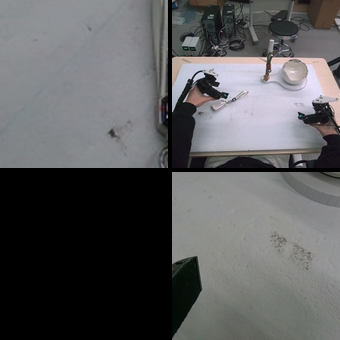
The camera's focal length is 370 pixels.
- How far from the camera would you say pixel [57, 112] is? Give it in inches. Roughly is fine.
= 7
- Can you tell how far pixel [110, 115] is from the camera? Give it in inches. Roughly is fine.
= 7
- how about pixel [158, 103], is it farther than 16 inches from the camera
= no
- Tell me how far into the scene pixel [76, 28] sits, measured from the camera. Give it in inches. Roughly is fine.
= 8
- the depth at pixel [146, 57]? Give it in inches. Roughly is fine.
= 7
- Is pixel [0, 31] less than 6 inches out from the lens?
= no
- camera to pixel [78, 5] distance pls
Give it in inches. Roughly is fine.
= 8
- How far apart are pixel [146, 57] and pixel [158, 103] in real space, point to point? Give it in inches. Roughly is fine.
= 1
